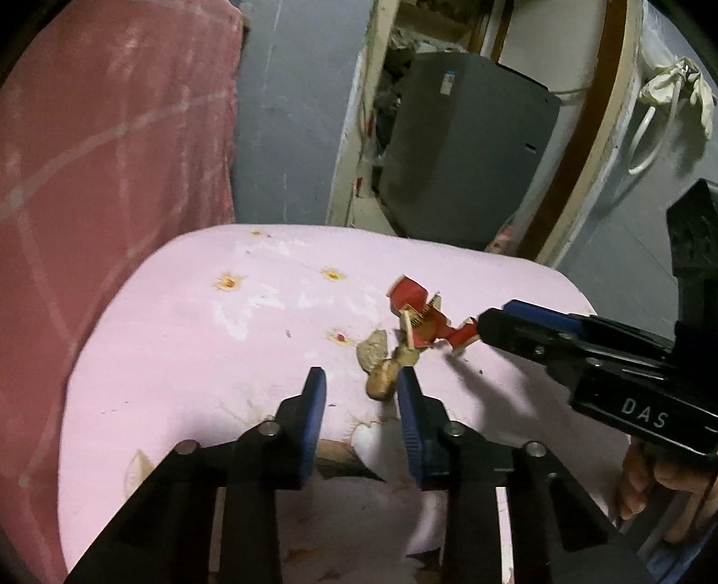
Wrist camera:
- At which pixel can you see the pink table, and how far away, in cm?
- (197,343), 12.3 cm
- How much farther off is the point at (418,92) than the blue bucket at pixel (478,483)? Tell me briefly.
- I can't see the blue bucket here.
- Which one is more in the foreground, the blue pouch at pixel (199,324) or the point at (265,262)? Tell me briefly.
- I can't find the blue pouch in this picture.
